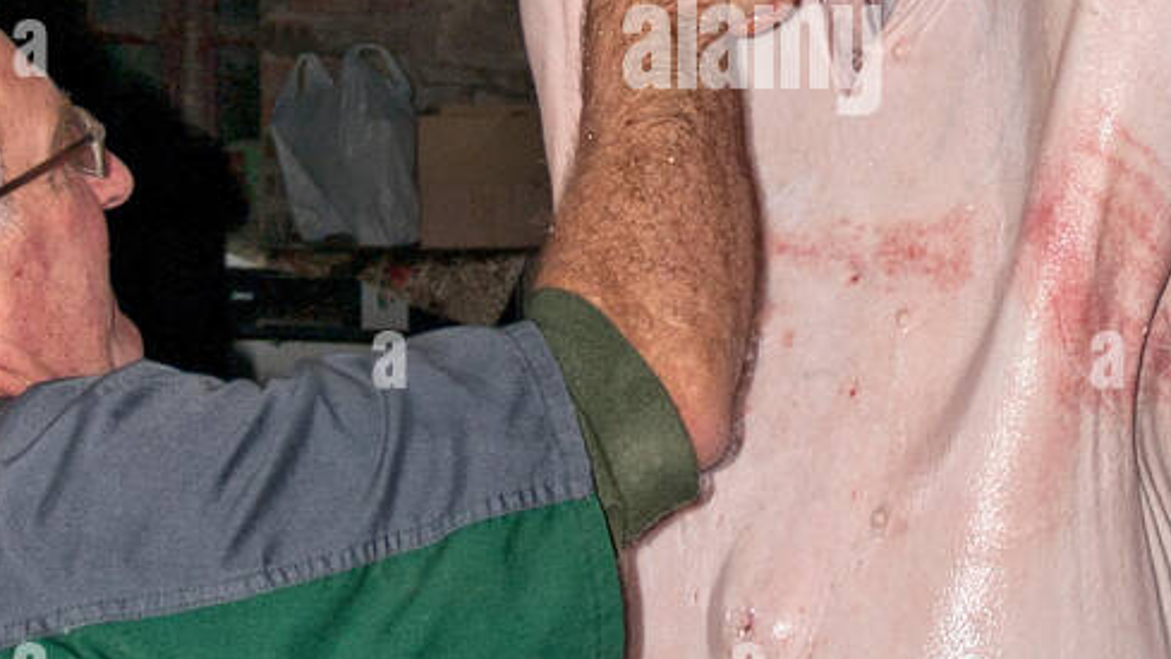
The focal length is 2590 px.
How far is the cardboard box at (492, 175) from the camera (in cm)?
588.3
